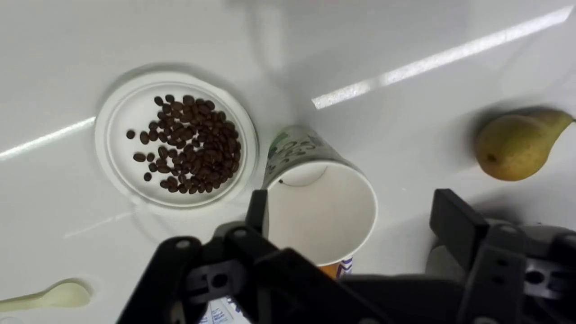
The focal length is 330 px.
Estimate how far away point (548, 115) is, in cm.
33.4
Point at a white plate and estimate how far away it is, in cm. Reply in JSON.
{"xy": [135, 113], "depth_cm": 30.9}
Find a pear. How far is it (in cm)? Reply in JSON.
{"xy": [517, 146], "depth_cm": 30.5}
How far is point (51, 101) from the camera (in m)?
0.301
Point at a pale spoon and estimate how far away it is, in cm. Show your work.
Location: (67, 294)
Edges: (11, 298), (89, 293)
Size in the image = sqrt((89 - 11)^2 + (298 - 293)^2) = 78 px
True size ≈ 8.9 cm
Distance from the camera = focal length * true size / size in the image = 330 * 8.9 / 78 = 37.7 cm
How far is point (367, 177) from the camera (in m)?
0.365
